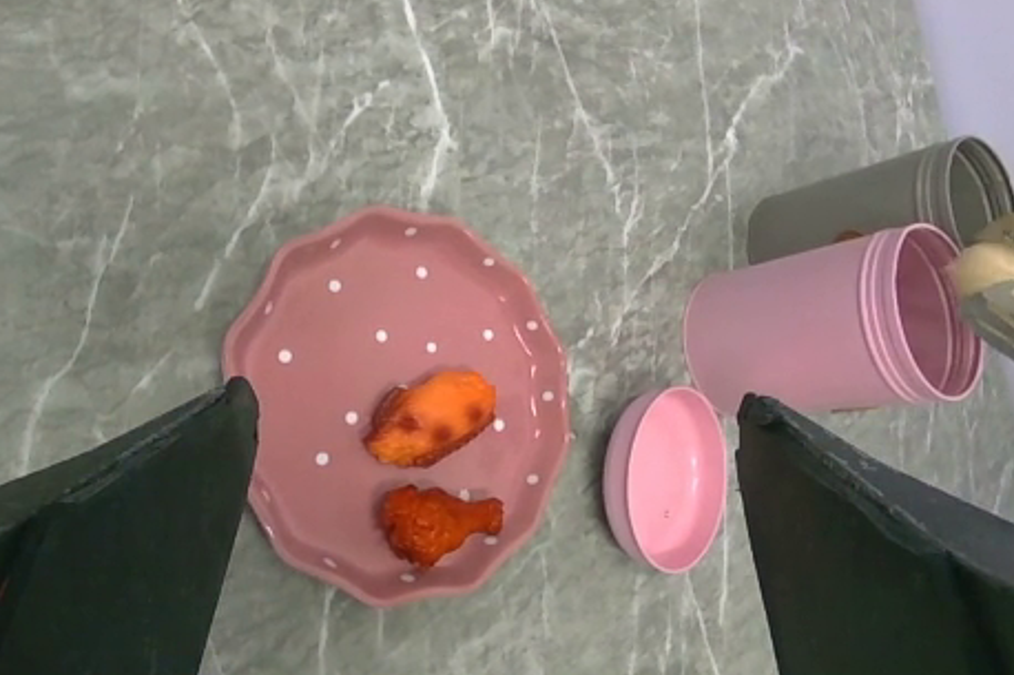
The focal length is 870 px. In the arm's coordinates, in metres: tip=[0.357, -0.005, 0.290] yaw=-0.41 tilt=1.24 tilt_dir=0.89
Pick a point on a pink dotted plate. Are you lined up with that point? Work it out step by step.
Pink dotted plate: at (390, 295)
Spot straight below the gripper: (122, 481)
Error right in the picture ~ 0.116 m
Error up in the picture ~ 0.100 m
Picture right, in the arm's axes = (cos(yaw), sin(yaw)) = (cos(-0.41), sin(-0.41)) = (0.917, -0.399)
Picture up, in the arm's axes = (-sin(yaw), cos(yaw)) = (0.399, 0.917)
Move = error right * picture right + error up * picture up = 0.116 * (0.917, -0.399) + 0.100 * (0.399, 0.917) = (0.146, 0.045) m
New position = tip + move = (0.357, -0.005) + (0.146, 0.045) = (0.503, 0.040) m
Distance to move = sqrt(0.146**2 + 0.045**2) = 0.153 m
Lined up (within 0.02 m)? 0.153 >= 0.02, so no
